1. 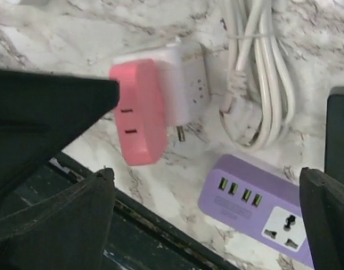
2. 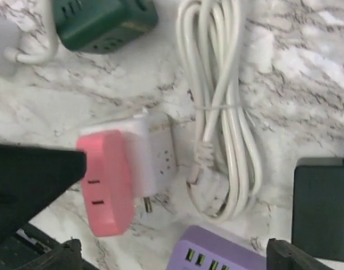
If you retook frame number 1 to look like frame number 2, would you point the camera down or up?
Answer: up
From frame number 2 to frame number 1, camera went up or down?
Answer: down
